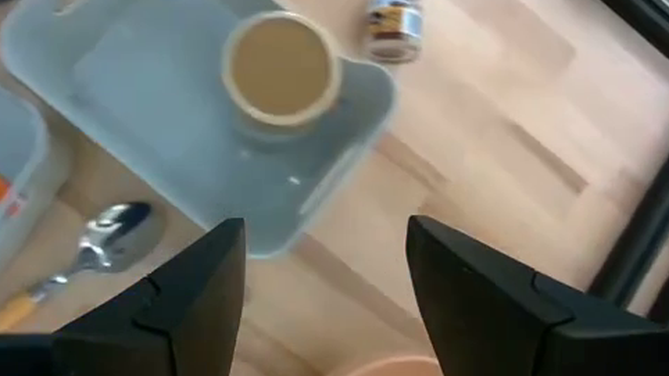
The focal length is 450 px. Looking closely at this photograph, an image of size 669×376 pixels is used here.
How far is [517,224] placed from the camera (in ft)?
1.219

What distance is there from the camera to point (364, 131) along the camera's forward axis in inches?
11.77

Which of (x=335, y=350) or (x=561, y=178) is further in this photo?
(x=561, y=178)

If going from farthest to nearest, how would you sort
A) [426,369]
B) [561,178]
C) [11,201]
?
1. [561,178]
2. [426,369]
3. [11,201]

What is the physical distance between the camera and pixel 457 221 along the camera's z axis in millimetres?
360

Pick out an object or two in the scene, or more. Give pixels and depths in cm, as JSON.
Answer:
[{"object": "pale tray", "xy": [117, 57], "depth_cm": 30.3}, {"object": "small jar", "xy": [393, 18], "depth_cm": 31.5}]

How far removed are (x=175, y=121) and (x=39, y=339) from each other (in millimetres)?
299

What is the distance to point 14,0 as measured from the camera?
0.292m

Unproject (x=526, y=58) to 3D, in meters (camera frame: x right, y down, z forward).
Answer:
(0.158, -0.107, 0.383)

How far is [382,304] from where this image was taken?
0.342 meters

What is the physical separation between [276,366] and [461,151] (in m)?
0.214

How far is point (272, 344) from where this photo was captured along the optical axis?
0.321 metres

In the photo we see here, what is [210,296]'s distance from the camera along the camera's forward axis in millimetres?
72

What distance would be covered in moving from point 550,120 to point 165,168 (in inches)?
12.15

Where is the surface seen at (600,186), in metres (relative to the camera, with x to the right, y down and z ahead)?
(0.218, -0.002, 0.391)

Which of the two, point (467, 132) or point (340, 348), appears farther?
point (467, 132)

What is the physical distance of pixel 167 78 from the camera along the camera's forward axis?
12.25 inches

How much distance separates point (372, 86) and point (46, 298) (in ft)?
0.843
